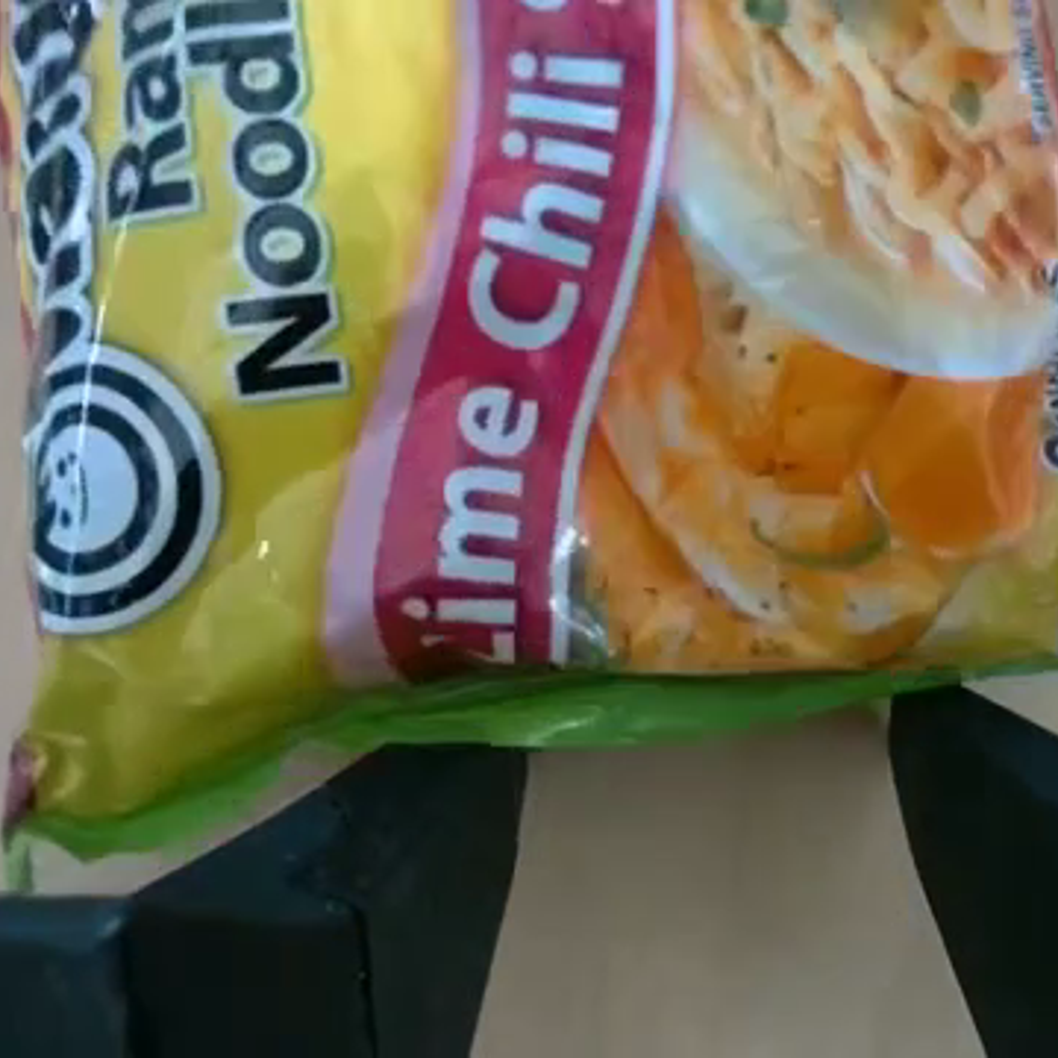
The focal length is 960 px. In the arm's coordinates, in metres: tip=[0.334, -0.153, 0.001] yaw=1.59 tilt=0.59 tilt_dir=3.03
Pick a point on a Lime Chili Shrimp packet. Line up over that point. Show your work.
Lime Chili Shrimp packet: at (565, 304)
Where the gripper would land: (704, 704)
Gap right in the image ≈ -0.017 m
Gap up in the image ≈ 0.030 m
Image right, in the arm's axes = (cos(yaw), sin(yaw)) = (cos(1.59), sin(1.59)) = (-0.019, 1.000)
Image up, in the arm's axes = (-sin(yaw), cos(yaw)) = (-1.000, -0.019)
Move = gap right × image right + gap up × image up = -0.017 × (-0.019, 1.000) + 0.030 × (-1.000, -0.019) = (-0.030, -0.018) m
Target = tip + move = (0.334, -0.153) + (-0.030, -0.018) = (0.304, -0.171) m
Length of the move = √((-0.030)² + (-0.018)²) = 0.035 m
Lined up before moving (within 0.02 m)? 0.035 ≥ 0.02, so no
